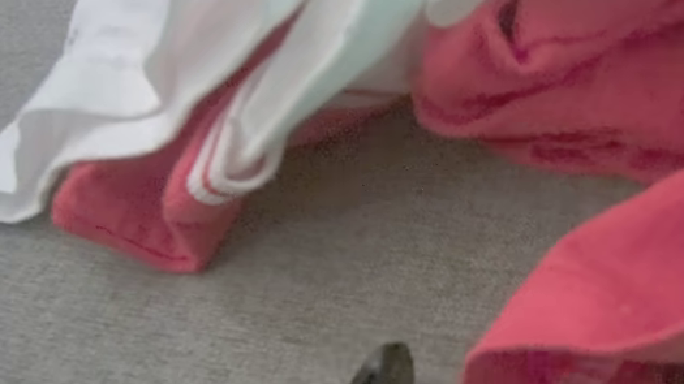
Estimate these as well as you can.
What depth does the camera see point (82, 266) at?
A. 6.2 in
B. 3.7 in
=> A
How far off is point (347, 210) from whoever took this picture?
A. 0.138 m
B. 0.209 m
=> A
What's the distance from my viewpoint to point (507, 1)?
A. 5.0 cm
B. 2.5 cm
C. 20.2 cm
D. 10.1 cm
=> D
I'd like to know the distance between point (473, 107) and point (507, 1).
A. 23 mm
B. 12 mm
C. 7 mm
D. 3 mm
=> A
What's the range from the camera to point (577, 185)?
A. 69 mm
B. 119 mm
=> B
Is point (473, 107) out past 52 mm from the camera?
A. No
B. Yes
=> B
